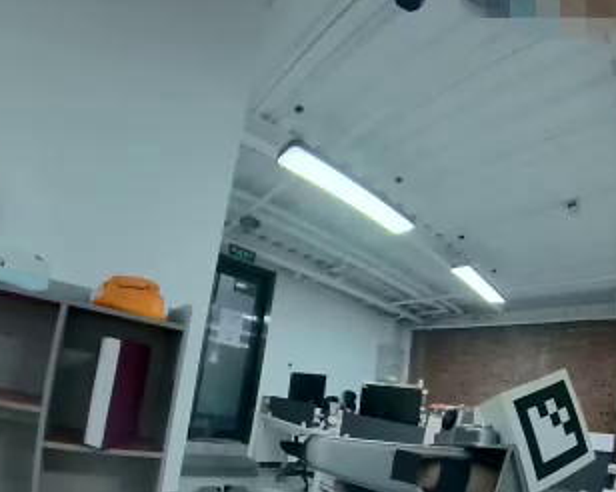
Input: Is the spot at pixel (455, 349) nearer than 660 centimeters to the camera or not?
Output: Yes.
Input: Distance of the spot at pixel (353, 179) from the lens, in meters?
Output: 2.046 meters.
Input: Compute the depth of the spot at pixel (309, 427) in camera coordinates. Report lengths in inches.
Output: 107.5 inches.
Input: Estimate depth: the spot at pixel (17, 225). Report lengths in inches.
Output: 20.1 inches.
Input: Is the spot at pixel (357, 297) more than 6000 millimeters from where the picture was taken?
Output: No.
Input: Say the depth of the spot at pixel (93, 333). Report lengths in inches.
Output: 21.7 inches.
